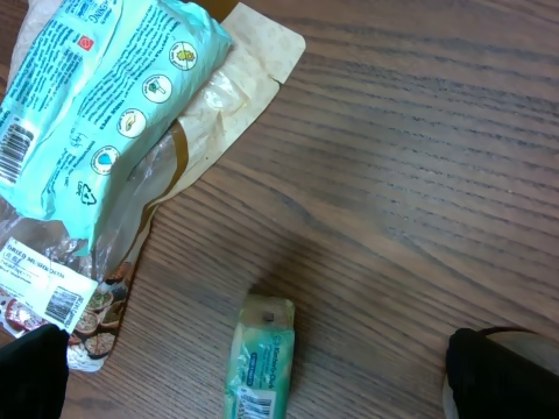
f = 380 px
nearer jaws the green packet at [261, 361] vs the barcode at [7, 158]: the green packet
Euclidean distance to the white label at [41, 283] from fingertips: 6in
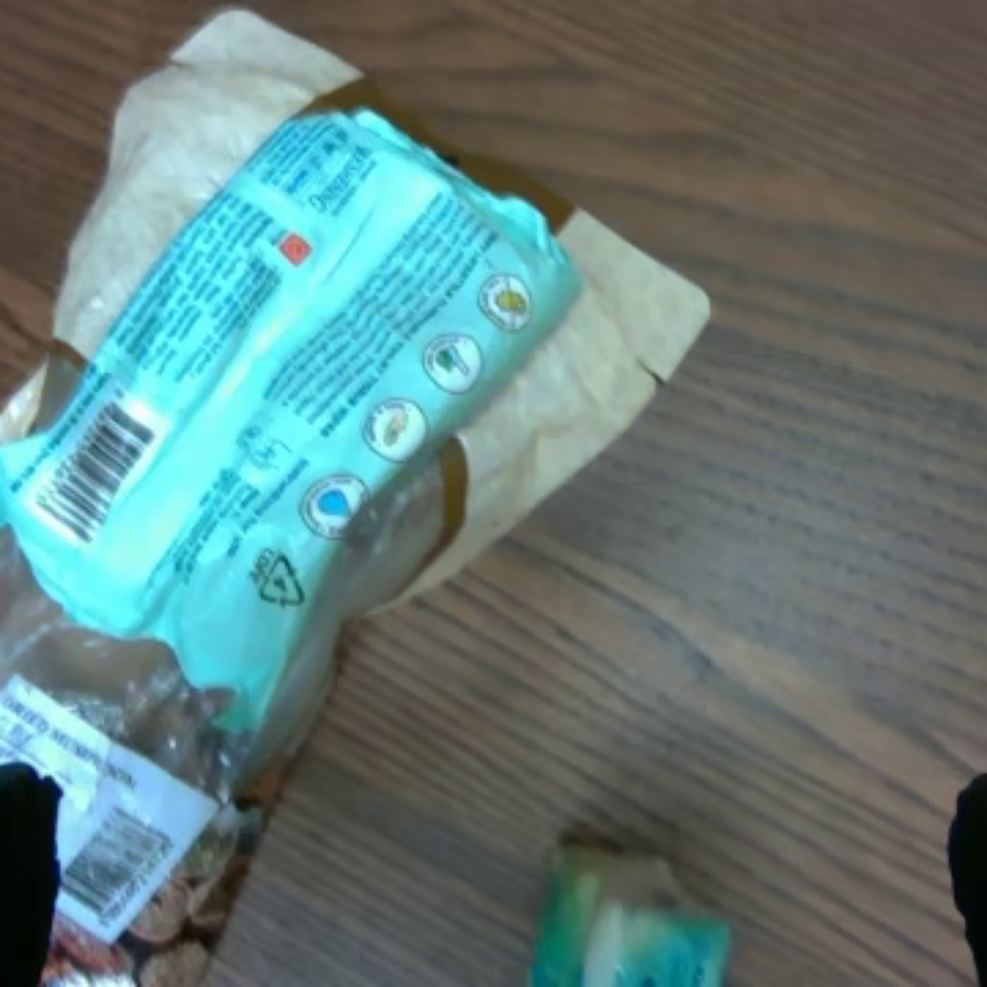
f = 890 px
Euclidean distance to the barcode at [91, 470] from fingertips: 4in
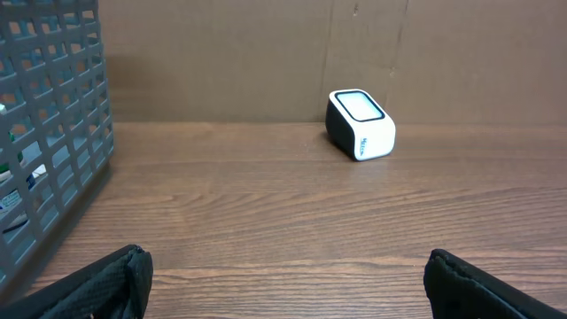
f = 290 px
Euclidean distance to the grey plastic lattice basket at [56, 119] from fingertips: 11in
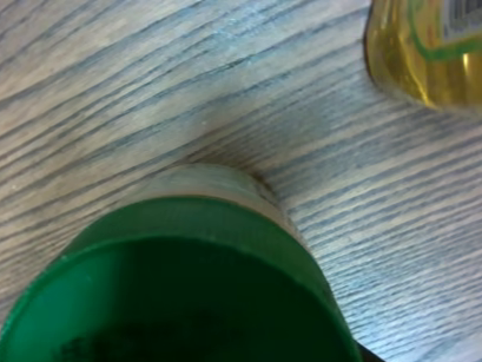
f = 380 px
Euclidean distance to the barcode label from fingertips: 4in
